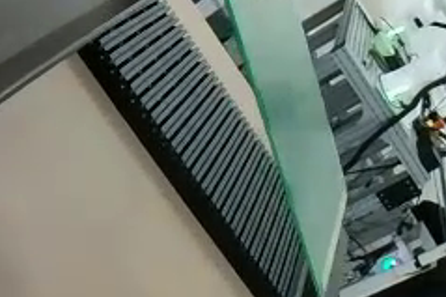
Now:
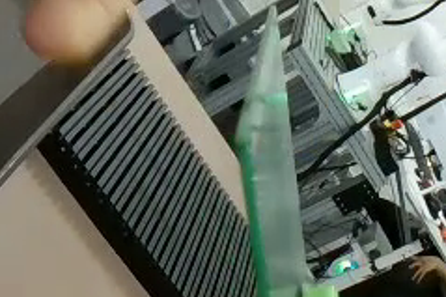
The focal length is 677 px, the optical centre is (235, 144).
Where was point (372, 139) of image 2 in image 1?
[414, 137]
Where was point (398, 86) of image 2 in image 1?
[436, 83]
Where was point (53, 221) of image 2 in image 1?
[113, 142]
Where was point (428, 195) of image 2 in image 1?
out of view
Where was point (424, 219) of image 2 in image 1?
out of view
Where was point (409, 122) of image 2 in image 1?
out of view
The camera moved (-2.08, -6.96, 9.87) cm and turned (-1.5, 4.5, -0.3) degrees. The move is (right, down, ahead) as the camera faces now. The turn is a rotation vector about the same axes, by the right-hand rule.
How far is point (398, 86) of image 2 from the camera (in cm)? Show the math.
Same point in image 1: (436, 83)
Lens distortion: too large to triangulate
Depth ≈ 228.5 cm
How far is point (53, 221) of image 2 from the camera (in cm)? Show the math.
Same point in image 1: (113, 142)
Lens distortion: too large to triangulate
Depth ≈ 45.3 cm
